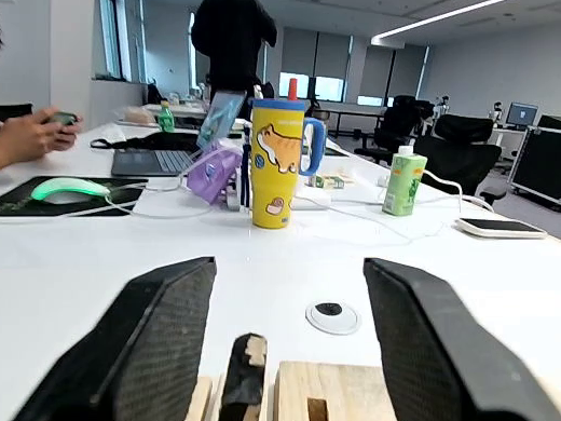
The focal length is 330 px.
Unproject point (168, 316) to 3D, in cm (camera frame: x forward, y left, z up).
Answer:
(7.0, 2.4, -2.3)

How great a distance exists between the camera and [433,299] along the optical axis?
0.216 ft

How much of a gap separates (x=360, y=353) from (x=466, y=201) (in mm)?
718

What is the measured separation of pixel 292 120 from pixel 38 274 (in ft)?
1.289

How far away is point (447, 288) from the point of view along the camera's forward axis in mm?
70

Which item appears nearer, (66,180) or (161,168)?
(66,180)

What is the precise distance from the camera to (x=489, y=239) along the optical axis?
0.607 m

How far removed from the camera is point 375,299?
0.090 meters

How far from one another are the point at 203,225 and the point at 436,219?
48.7cm

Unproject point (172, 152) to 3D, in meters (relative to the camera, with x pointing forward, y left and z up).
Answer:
(1.132, 0.365, 0.191)

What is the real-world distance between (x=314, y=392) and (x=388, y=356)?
0.159 metres

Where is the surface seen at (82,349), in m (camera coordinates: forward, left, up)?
(0.055, 0.034, -0.024)

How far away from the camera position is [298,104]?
0.518m

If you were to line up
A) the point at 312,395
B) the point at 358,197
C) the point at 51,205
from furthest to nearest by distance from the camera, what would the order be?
the point at 358,197 → the point at 51,205 → the point at 312,395

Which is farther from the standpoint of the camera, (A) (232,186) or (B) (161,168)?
(B) (161,168)

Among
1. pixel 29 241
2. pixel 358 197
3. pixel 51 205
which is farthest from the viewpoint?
pixel 358 197

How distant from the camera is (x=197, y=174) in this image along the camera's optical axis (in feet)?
2.172

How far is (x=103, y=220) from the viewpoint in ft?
1.785

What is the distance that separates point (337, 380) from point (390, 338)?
0.561ft

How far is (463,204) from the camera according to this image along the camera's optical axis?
32.52 inches

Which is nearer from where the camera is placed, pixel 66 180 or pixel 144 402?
pixel 144 402

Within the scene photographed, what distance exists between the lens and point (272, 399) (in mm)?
220

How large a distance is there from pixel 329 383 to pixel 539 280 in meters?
0.418
